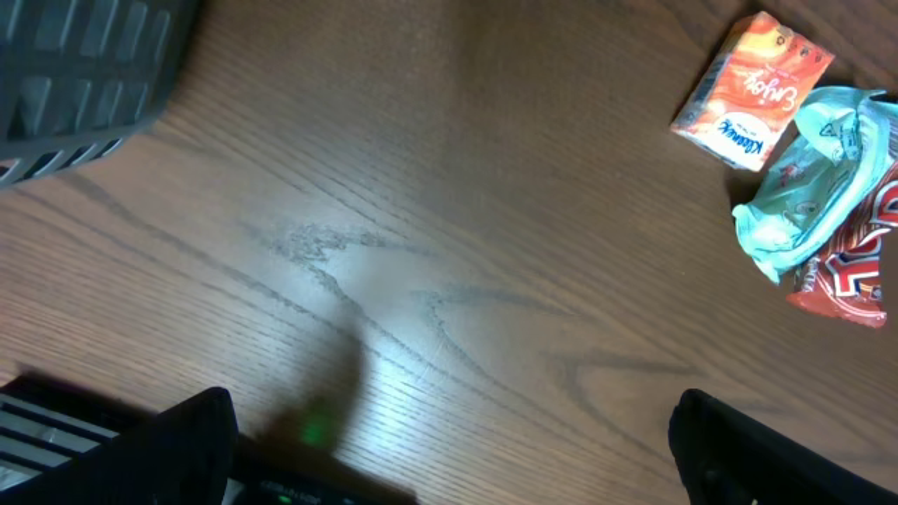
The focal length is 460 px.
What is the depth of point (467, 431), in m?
0.350
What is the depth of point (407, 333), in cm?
32.5
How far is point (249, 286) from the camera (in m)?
0.312
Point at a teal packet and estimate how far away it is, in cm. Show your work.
Pixel: (836, 160)
Opposite edges: (782, 155), (856, 204)
Size in the image = √((856 - 782)² + (204 - 155)²) = 89 px
True size ≈ 5.0 cm
Depth = focal length · true size / size in the image = 460 · 5.0 / 89 = 25.8 cm
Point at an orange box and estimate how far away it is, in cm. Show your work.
Pixel: (765, 70)
Opposite edges: (710, 66), (792, 117)
Size in the image = √((792 - 710)² + (117 - 66)²) = 97 px
True size ≈ 5.4 cm
Depth = focal length · true size / size in the image = 460 · 5.4 / 97 = 25.6 cm
